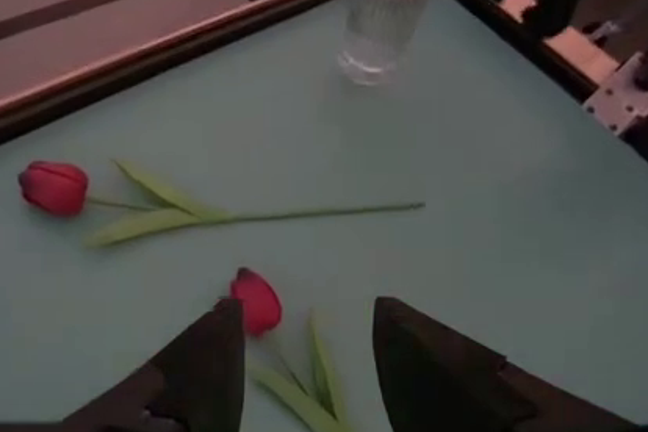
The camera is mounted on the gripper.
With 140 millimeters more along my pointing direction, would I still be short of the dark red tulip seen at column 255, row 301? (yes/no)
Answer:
yes
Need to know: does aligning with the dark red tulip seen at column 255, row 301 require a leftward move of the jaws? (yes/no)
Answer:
yes
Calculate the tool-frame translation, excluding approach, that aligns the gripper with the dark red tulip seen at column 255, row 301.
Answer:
left 18 millimeters, down 110 millimeters
